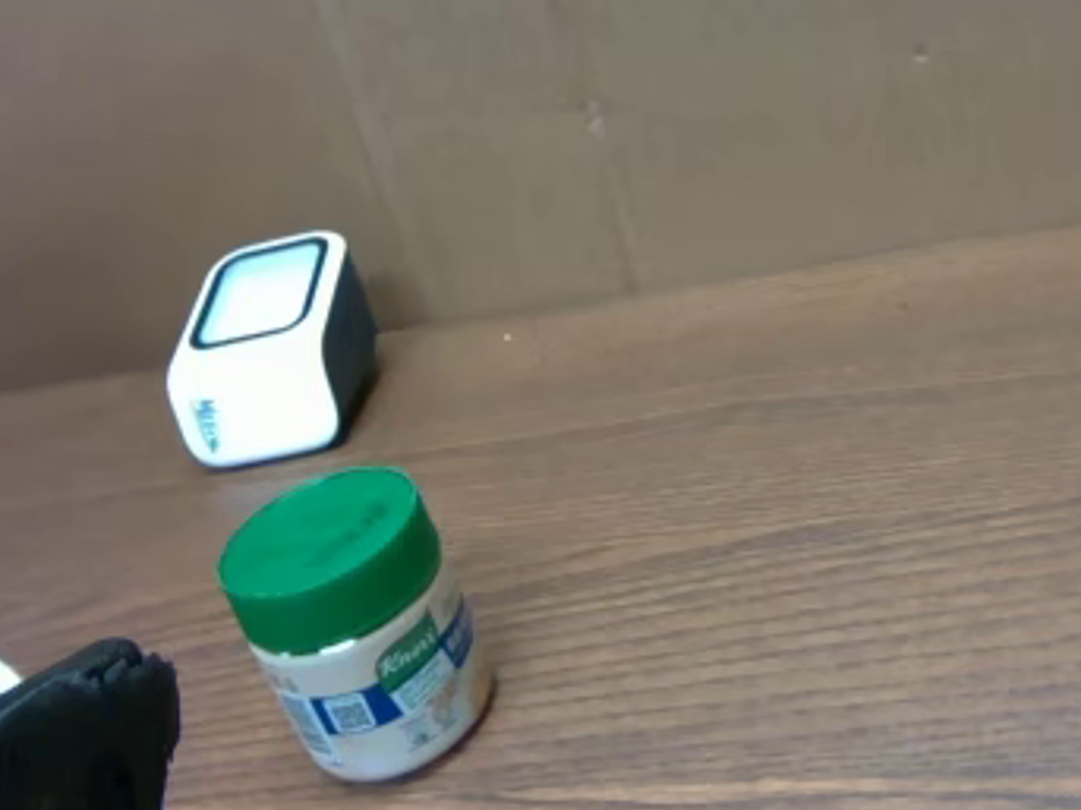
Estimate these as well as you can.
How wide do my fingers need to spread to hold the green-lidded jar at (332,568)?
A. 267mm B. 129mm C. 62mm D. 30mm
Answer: C
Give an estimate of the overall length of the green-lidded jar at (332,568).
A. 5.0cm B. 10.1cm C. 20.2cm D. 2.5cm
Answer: B
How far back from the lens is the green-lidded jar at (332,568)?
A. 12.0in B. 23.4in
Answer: A
